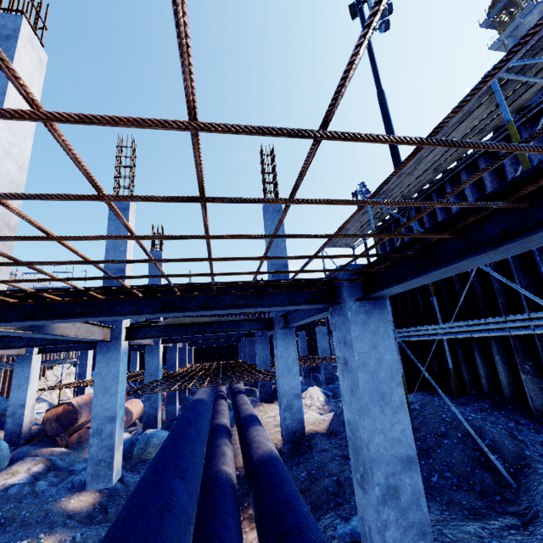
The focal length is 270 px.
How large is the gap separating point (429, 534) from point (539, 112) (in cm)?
735

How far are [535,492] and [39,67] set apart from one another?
9.95 meters

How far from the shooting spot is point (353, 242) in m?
11.8

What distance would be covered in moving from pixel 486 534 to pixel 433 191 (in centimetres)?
735

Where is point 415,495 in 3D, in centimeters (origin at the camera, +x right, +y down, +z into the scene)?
(167, 261, 316)

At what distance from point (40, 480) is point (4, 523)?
5.37 feet

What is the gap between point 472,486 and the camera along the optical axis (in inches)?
179

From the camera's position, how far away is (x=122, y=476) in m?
8.20

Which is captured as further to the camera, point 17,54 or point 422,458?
point 422,458

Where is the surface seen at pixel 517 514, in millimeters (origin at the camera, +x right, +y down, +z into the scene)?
(3479, 3431, 3832)

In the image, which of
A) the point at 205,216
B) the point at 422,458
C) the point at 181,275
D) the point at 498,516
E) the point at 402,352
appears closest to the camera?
the point at 205,216

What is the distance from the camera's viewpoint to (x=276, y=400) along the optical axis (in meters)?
12.8

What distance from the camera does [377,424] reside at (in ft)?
10.8

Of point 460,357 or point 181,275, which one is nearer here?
point 181,275

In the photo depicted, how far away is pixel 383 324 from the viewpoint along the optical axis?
3.68 m

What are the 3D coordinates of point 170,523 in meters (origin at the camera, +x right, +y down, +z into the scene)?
(-0.75, 1.88, 2.02)

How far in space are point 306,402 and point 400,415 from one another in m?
10.9

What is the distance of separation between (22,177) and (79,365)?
51.5 feet

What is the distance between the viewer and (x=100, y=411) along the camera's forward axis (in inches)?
277

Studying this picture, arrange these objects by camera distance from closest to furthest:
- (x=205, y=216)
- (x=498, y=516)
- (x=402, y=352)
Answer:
1. (x=205, y=216)
2. (x=498, y=516)
3. (x=402, y=352)

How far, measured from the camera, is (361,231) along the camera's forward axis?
10.6 meters

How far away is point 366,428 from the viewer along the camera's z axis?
3.27 metres

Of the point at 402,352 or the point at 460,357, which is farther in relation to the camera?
the point at 402,352
